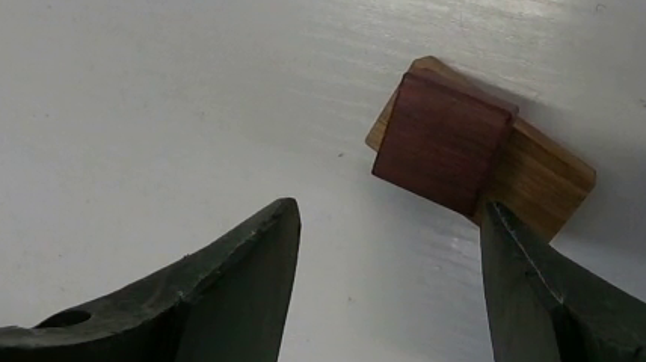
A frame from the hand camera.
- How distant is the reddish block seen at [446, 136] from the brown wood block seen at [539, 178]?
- Roughly 3.0 cm
